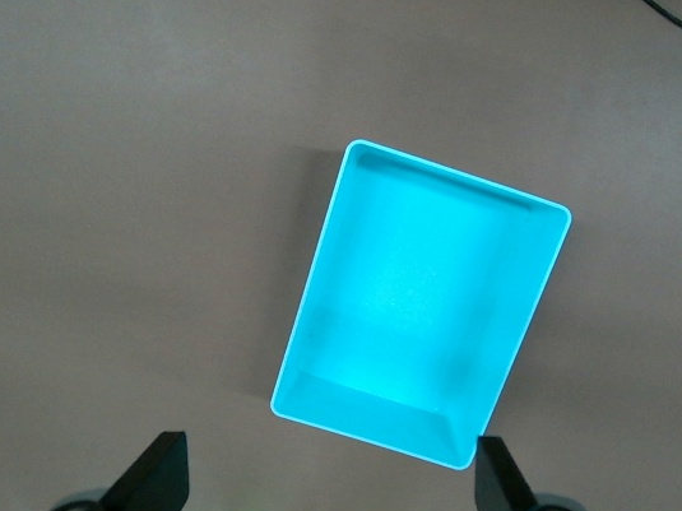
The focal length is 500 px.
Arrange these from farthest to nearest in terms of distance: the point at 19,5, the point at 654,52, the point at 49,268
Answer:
the point at 49,268
the point at 19,5
the point at 654,52

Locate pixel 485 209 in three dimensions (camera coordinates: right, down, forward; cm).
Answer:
(17.4, -5.5, 58.9)

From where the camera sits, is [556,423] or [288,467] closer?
[556,423]

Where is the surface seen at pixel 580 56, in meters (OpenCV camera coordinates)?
(0.273, -0.227, 0.548)

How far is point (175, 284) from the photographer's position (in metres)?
0.645

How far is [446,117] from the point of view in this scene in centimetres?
57.4

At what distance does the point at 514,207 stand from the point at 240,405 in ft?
1.453

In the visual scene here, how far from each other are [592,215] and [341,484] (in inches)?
19.37

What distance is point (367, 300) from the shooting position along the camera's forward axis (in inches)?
24.65

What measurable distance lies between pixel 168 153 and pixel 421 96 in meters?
0.310

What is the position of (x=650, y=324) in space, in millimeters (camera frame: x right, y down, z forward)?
(395, 88, 603)

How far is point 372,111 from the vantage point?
0.580m

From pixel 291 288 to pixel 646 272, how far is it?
446 millimetres

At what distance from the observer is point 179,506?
5.75 inches

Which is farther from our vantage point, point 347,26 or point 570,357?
point 570,357

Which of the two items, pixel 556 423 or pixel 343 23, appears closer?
pixel 343 23

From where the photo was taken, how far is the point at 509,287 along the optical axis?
580 millimetres

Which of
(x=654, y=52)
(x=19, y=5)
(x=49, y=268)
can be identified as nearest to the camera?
(x=654, y=52)

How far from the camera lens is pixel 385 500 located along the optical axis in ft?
2.253

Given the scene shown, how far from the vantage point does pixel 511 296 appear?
56.5cm

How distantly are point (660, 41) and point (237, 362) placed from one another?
25.23 inches

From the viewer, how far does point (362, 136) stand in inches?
23.12

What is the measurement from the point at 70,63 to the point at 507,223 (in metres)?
0.553
